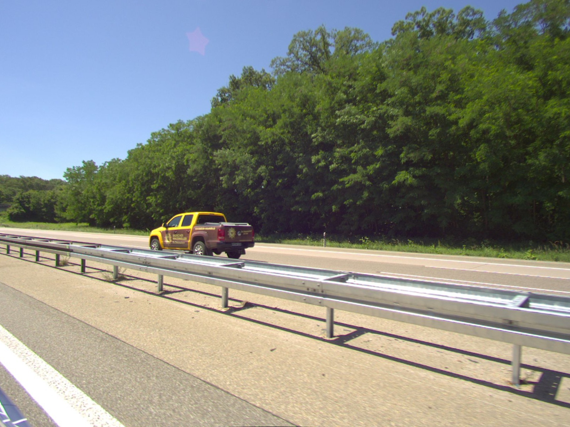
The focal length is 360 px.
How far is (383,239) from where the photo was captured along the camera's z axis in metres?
27.5

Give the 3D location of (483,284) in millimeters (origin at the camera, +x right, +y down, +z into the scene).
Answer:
(5005, 1737, 9158)

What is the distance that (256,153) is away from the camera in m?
33.4

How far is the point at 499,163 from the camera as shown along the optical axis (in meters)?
22.9

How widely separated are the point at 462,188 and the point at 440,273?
15.4m

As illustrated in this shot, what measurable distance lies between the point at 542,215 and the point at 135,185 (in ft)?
154

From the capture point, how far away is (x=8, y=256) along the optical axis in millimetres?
13516

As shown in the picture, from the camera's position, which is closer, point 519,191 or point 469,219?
point 519,191

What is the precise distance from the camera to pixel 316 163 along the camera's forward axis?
29604 mm

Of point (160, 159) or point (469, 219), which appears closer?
point (469, 219)

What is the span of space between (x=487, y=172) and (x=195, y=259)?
19401 millimetres

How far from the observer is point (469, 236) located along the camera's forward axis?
90.0 ft

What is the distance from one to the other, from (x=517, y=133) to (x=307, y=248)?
22351 millimetres

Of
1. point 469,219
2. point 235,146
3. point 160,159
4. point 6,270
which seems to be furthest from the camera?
point 160,159

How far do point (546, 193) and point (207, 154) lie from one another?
29.8 meters

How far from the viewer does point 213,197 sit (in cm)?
4129

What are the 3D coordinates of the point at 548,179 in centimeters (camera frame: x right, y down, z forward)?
(1672, -211, 2316)

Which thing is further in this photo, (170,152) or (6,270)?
(170,152)

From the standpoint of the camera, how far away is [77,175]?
224 ft

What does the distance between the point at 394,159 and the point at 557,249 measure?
11198mm

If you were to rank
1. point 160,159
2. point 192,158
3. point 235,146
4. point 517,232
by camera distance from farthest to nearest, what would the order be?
point 160,159, point 192,158, point 235,146, point 517,232

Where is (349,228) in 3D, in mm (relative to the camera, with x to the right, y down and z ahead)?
(5469, 1266, 30443)

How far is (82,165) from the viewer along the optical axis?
67.1m
